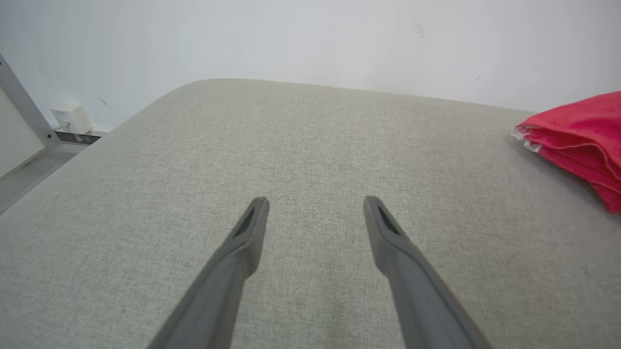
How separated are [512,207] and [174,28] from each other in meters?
0.72

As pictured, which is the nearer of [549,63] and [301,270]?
[301,270]

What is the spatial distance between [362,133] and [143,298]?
0.775ft

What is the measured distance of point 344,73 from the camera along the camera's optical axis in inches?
21.97

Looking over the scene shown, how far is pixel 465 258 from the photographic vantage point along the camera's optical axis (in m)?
0.16

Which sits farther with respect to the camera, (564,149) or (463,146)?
(463,146)

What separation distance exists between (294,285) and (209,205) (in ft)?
0.30

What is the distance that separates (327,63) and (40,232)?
0.54m

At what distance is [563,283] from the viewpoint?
0.486 feet

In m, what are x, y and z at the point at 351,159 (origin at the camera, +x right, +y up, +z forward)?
(0.042, 0.007, 0.231)

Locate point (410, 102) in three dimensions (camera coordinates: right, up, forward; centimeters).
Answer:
(15.2, 9.6, 35.0)

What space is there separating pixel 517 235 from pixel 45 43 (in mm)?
1112

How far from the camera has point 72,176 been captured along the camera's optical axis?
23.1cm

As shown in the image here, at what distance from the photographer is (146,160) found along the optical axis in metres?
0.24

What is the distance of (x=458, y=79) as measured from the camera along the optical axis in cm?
53.2

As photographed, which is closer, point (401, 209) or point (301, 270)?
point (301, 270)

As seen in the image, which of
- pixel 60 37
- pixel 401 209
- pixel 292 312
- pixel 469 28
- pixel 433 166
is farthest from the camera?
pixel 60 37

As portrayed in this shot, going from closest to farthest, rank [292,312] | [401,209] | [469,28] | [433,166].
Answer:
[292,312] < [401,209] < [433,166] < [469,28]

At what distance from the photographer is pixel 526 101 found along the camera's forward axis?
21.13 inches

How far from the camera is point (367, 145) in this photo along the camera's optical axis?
0.821 feet

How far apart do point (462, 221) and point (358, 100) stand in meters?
0.22

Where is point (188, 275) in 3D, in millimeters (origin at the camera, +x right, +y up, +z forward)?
(-76, -70, 151)

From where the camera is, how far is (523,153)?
24.6 cm
